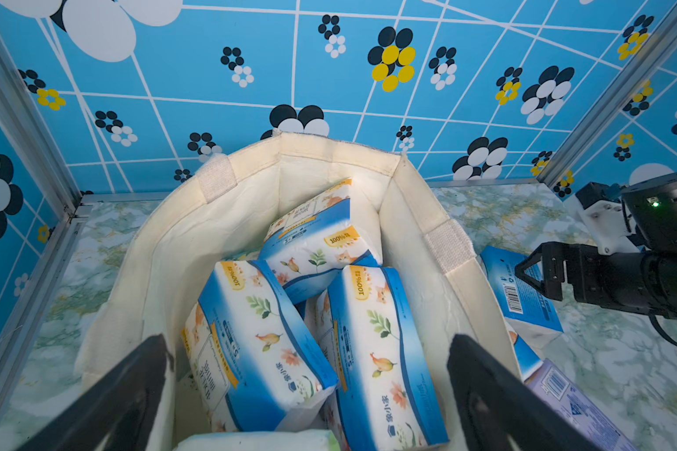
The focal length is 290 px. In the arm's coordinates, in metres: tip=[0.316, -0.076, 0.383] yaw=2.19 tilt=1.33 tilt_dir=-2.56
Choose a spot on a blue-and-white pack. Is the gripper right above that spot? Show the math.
Blue-and-white pack: pixel (266, 380)
Where the gripper would land: (274, 443)
Offset right in the image ≈ -0.007 m
Offset up in the image ≈ 0.036 m
Image right, in the arm's axes = (cos(yaw), sin(yaw)) = (cos(2.19), sin(2.19)) = (-0.580, 0.814)
Image up, in the arm's axes = (-sin(yaw), cos(yaw)) = (-0.814, -0.580)
Move = offset right × image right + offset up × image up = -0.007 × (-0.580, 0.814) + 0.036 × (-0.814, -0.580) = (-0.025, -0.027) m
Target = tip + move = (0.316, -0.076) + (-0.025, -0.027) = (0.291, -0.103) m
Length of the move = √((-0.025)² + (-0.027)²) = 0.037 m
Lined up (within 0.02 m)? 0.037 ≥ 0.02, so no
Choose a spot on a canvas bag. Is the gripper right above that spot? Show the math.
Canvas bag: pixel (213, 219)
Where the gripper would land: (274, 443)
Offset right in the image ≈ -0.075 m
Offset up in the image ≈ 0.175 m
Image right, in the arm's axes = (cos(yaw), sin(yaw)) = (cos(2.19), sin(2.19)) = (-0.580, 0.814)
Image up, in the arm's axes = (-sin(yaw), cos(yaw)) = (-0.814, -0.580)
Move = offset right × image right + offset up × image up = -0.075 × (-0.580, 0.814) + 0.175 × (-0.814, -0.580) = (-0.099, -0.163) m
Target = tip + move = (0.316, -0.076) + (-0.099, -0.163) = (0.217, -0.239) m
Length of the move = √((-0.099)² + (-0.163)²) = 0.191 m
Lined up (within 0.02 m)? 0.191 ≥ 0.02, so no
